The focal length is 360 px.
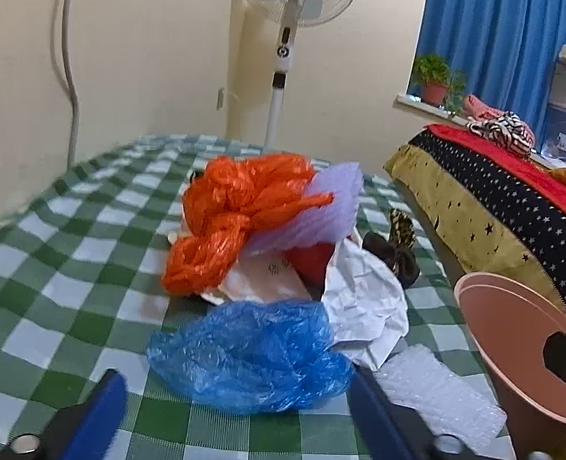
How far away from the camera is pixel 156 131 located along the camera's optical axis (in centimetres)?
70.6

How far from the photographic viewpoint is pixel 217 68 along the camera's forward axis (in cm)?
113.6

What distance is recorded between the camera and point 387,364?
0.217 metres

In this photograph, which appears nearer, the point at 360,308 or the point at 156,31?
the point at 360,308

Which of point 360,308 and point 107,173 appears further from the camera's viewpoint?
point 107,173

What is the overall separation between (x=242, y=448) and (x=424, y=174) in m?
1.018

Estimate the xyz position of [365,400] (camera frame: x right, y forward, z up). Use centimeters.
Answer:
(2.5, 9.3, -4.8)

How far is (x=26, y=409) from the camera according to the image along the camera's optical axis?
129 mm

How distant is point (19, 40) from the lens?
23.7cm

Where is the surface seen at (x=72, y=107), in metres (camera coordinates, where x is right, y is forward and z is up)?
(-0.257, 0.374, 0.165)

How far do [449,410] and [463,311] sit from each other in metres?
0.259

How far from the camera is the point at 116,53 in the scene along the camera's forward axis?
0.445 metres

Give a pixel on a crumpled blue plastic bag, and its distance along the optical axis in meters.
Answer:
[251,357], 0.188 meters

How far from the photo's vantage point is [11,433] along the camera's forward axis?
4.49 inches

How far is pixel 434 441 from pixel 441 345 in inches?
8.33

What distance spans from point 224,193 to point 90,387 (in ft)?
0.519

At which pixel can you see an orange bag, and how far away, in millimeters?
(234, 216), 253 millimeters

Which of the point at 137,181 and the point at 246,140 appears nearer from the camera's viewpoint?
the point at 137,181

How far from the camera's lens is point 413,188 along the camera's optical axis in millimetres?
1067
